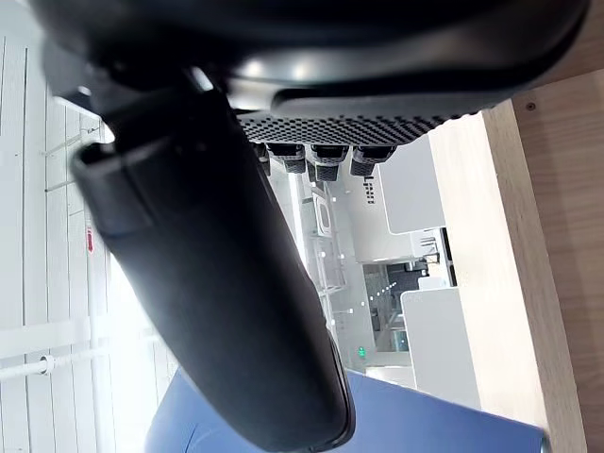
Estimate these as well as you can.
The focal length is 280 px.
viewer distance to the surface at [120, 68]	0.043 metres
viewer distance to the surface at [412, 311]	1.092 metres
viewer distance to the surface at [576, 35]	0.044 metres
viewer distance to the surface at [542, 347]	0.154 metres
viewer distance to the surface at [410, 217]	1.172 metres
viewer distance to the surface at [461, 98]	0.051 metres
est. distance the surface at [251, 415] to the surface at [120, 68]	0.073 metres
